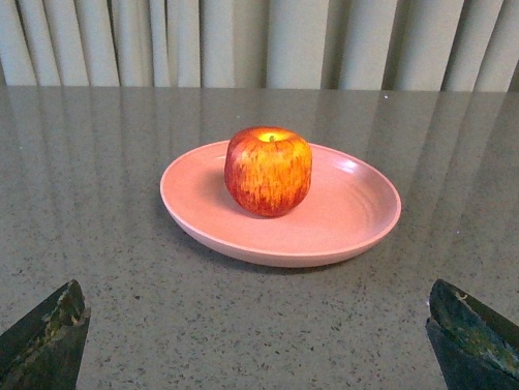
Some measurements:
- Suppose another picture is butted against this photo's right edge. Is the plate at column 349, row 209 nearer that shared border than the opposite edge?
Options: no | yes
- yes
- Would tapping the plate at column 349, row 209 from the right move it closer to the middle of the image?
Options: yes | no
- yes
